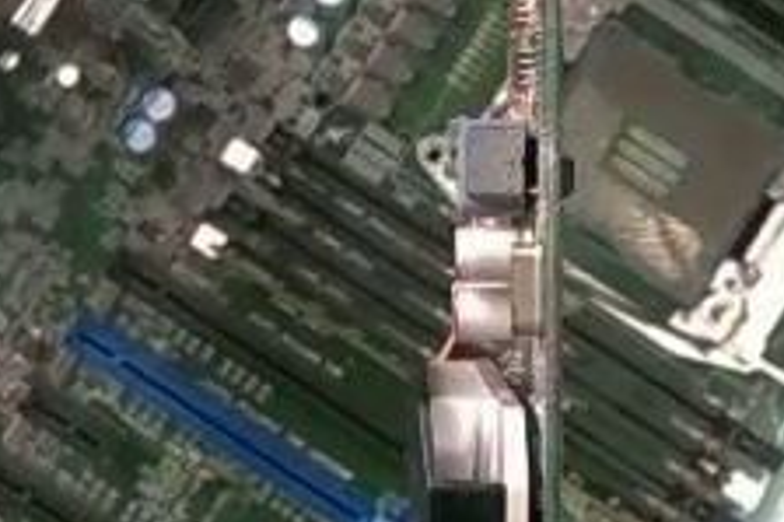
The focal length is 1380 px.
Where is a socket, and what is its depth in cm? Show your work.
Location: (684, 166)
Endpoints: (598, 232), (701, 86)
Size in the image = √((701 − 598)² + (232 − 86)²) = 179 px
Real size ≈ 4.6 cm
Distance from the camera = focal length × real size ÷ size in the image = 1380 × 4.6 ÷ 179 = 35.5 cm
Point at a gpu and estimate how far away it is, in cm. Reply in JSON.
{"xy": [509, 271], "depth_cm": 14.9}
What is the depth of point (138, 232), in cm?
35.6
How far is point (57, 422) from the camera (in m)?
0.345
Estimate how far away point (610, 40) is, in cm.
35.6
